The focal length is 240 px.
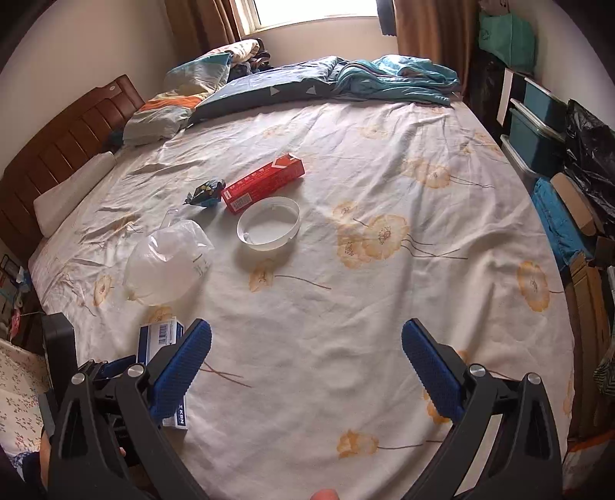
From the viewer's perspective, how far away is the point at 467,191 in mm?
303

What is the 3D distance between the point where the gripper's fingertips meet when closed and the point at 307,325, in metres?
0.113

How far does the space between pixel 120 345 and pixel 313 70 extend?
101.3 centimetres

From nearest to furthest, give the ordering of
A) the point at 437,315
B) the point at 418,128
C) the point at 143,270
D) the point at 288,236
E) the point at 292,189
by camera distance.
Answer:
1. the point at 437,315
2. the point at 143,270
3. the point at 288,236
4. the point at 292,189
5. the point at 418,128

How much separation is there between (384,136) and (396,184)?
175 mm

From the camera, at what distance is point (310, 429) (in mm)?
173

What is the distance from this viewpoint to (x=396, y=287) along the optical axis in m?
0.240

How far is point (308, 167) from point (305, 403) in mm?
372

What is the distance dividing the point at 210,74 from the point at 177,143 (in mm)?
639

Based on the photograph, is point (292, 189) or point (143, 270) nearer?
point (143, 270)

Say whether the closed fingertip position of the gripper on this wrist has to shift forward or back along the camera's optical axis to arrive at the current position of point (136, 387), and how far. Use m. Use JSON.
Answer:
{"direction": "back", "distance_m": 0.076}

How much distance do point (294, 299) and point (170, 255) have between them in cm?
16.1

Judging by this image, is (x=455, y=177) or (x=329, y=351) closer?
(x=329, y=351)

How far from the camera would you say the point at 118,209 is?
547 mm

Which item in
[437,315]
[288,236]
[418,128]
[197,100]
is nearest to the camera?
[437,315]

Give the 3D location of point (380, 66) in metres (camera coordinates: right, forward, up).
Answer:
(0.308, 0.687, 0.761)

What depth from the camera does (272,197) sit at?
359 millimetres

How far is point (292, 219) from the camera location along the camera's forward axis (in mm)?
336

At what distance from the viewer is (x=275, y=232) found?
0.327 meters

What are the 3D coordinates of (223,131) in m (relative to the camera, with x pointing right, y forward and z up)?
(-0.274, 0.691, 0.421)

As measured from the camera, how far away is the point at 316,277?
0.885 feet

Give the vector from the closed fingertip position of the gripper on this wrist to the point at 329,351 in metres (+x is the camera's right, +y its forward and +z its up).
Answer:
(0.024, 0.087, -0.056)

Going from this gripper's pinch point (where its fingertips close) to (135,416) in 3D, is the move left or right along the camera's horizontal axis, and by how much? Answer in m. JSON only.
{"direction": "left", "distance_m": 0.048}

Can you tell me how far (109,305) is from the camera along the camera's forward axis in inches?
12.45

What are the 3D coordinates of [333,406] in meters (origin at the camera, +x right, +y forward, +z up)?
(0.026, 0.183, -0.136)

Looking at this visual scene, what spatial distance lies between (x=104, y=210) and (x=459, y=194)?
98.2 centimetres

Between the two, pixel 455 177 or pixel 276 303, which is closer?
pixel 276 303
